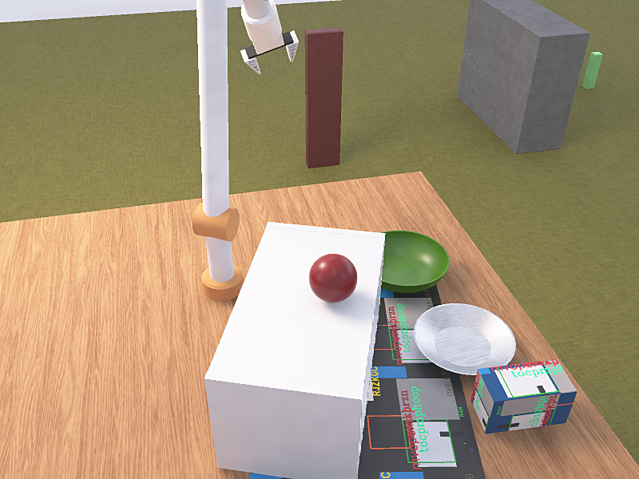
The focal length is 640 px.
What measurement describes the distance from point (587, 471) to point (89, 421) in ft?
2.313

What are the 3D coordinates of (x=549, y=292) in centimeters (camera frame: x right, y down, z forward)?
(82.3, 19.0, 228.2)

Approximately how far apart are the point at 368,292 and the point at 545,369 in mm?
284

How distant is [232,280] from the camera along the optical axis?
3.727ft

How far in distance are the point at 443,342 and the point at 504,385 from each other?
17.2cm

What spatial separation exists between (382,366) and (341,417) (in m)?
0.265

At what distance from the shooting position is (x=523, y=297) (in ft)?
7.416

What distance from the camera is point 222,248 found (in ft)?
3.582

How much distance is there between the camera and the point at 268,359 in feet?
2.588

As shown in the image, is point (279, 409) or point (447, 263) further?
point (447, 263)

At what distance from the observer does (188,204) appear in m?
1.398

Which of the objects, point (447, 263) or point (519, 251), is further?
point (519, 251)

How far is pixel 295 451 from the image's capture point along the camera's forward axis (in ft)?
2.683

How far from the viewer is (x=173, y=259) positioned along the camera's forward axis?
124.0cm

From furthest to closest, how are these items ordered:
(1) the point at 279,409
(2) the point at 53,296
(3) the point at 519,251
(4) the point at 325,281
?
(3) the point at 519,251
(2) the point at 53,296
(4) the point at 325,281
(1) the point at 279,409

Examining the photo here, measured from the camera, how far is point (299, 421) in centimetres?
78.1

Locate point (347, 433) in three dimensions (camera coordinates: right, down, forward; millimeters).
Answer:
(34, 238, 780)
